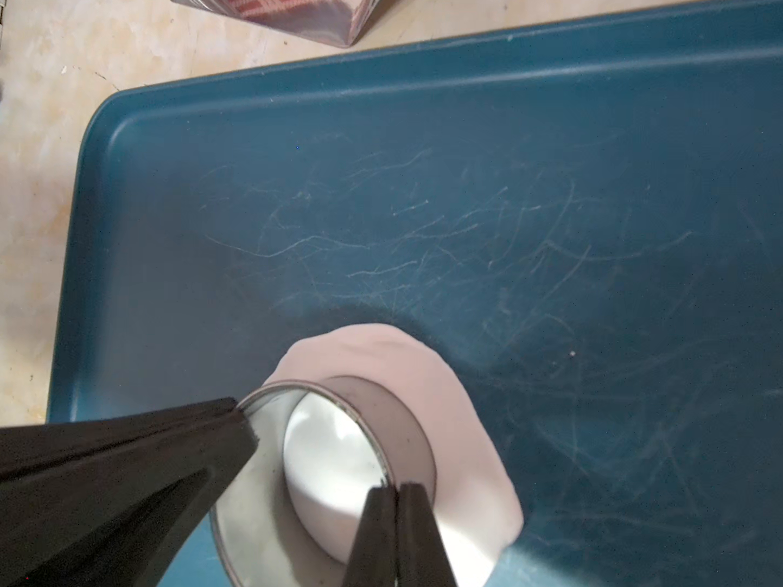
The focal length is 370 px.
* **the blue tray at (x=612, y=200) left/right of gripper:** right
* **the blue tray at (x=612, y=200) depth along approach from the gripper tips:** 0.05 meters
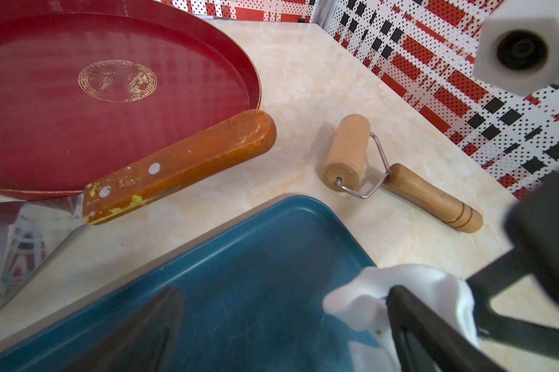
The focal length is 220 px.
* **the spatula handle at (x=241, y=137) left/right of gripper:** left
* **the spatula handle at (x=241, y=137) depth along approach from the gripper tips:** 0.05 meters
